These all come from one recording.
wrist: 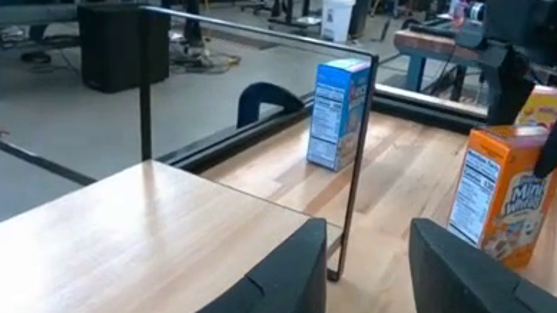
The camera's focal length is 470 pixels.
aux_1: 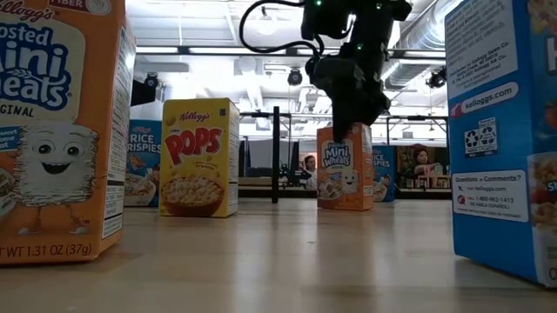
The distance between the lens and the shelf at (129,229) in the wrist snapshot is 13.2 inches.
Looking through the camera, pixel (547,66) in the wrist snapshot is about 12.8 inches away.
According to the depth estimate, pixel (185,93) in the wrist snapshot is 146.3 inches from the camera.
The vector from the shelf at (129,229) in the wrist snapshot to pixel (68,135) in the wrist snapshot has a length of 107.3 inches.
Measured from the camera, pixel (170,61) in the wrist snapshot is 168.7 inches away.
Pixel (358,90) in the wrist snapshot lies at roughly 20.9 inches from the camera.
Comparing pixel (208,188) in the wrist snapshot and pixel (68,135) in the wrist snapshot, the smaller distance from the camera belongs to pixel (208,188) in the wrist snapshot.
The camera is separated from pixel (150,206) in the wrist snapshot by 14.3 inches.
